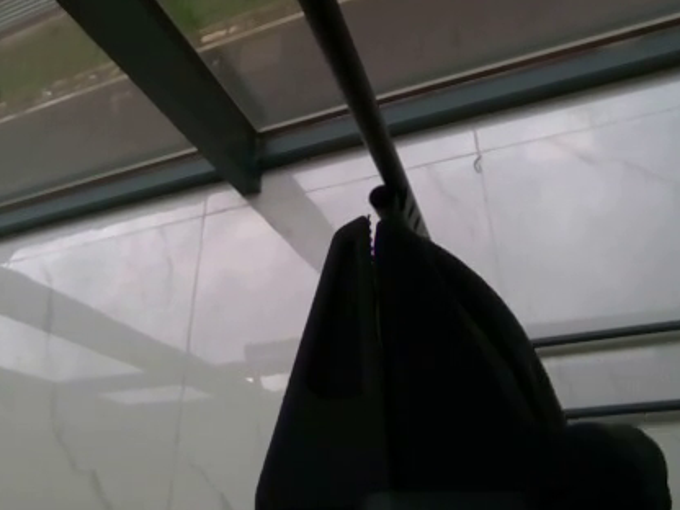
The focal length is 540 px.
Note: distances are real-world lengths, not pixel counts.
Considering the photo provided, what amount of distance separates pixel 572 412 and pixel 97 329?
3.716 ft

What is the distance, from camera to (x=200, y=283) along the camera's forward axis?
1321 mm

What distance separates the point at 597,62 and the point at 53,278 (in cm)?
147.7

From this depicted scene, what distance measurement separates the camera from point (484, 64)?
1.164 metres

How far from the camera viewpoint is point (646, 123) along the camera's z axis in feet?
3.522

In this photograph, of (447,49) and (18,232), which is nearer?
(447,49)

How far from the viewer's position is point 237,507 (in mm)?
1111

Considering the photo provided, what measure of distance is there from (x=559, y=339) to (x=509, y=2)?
65.0cm

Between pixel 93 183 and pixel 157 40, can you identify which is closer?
pixel 157 40

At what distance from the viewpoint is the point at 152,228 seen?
56.35 inches

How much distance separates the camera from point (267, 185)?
4.435 ft

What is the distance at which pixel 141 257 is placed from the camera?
1411mm

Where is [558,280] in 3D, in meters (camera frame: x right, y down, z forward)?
(0.416, 0.048, 1.032)

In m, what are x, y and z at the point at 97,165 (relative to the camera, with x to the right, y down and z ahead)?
(-0.668, -0.246, 1.438)

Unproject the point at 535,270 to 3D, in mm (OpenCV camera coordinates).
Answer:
(380, 30, 1054)

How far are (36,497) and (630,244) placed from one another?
4.731ft

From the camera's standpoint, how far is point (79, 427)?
1.299 meters

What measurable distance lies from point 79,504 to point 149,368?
34.5 cm

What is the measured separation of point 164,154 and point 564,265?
1018 mm

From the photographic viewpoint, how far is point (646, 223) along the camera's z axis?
3.320 feet
